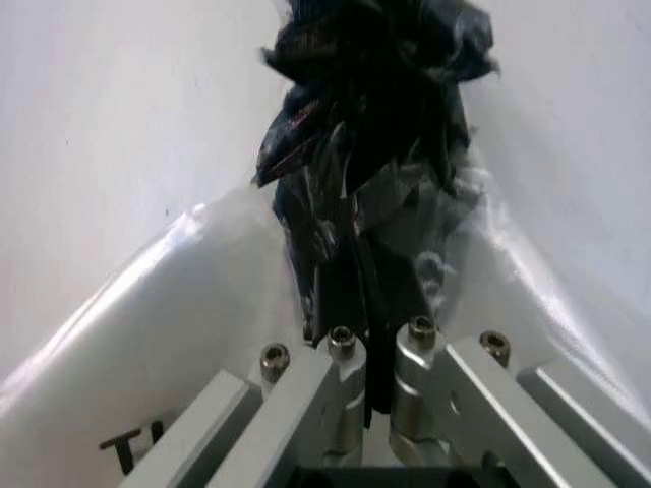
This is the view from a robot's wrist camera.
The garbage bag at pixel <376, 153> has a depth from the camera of 11.8 centimetres.
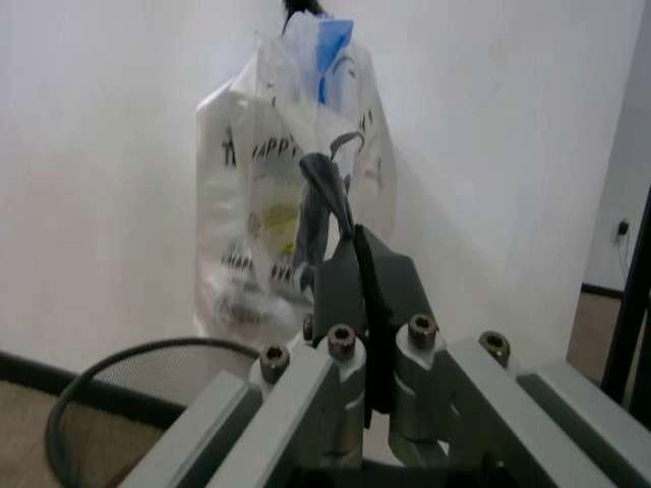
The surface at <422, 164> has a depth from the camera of 55.3 centimetres.
